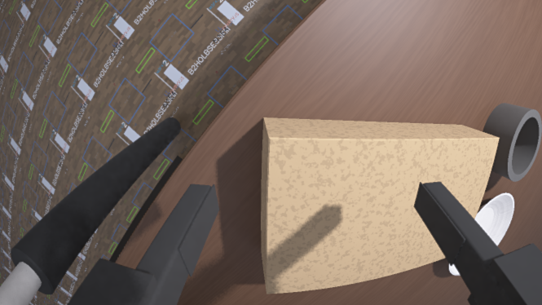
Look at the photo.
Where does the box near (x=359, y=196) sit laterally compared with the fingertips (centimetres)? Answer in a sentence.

The left/right displacement of the box near (x=359, y=196) relative to the tool tip is 3.1 cm to the right.

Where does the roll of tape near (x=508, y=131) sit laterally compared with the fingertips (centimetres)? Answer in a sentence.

The left/right displacement of the roll of tape near (x=508, y=131) relative to the tool tip is 23.0 cm to the right.

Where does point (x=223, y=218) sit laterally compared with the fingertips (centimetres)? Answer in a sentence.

The left/right displacement of point (x=223, y=218) relative to the tool tip is 8.1 cm to the left.

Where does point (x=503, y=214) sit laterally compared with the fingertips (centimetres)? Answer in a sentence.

The left/right displacement of point (x=503, y=214) relative to the tool tip is 32.1 cm to the right.

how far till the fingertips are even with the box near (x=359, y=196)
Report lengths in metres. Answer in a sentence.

The forward distance from the fingertips along the approach axis to the box near (x=359, y=196) is 0.044 m.

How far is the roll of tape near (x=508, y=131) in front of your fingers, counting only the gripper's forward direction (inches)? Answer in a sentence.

The approach-axis offset between the TCP and the roll of tape near (x=508, y=131) is 4.1 in.

